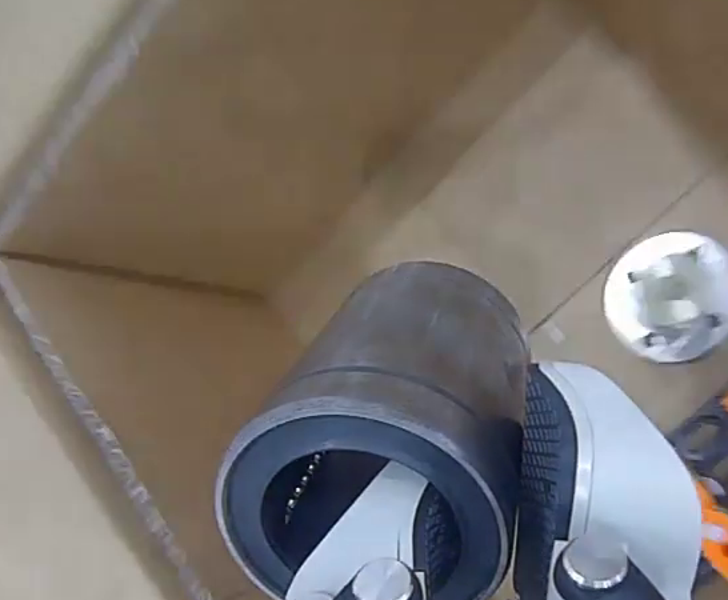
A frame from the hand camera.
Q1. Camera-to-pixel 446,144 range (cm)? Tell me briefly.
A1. About 33.4 centimeters from the camera.

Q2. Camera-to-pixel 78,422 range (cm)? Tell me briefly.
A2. About 21.9 centimeters from the camera.

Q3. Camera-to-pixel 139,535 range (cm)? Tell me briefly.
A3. About 20.3 centimeters from the camera.

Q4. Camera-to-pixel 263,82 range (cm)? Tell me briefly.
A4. About 25.2 centimeters from the camera.

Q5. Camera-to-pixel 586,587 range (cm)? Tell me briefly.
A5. About 7.7 centimeters from the camera.

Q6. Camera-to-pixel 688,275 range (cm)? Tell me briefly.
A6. About 26.9 centimeters from the camera.

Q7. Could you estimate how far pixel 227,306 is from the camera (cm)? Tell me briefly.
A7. Around 33.4 centimeters.

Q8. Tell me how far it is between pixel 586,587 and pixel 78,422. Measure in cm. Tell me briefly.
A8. Looks like 18.5 centimeters.

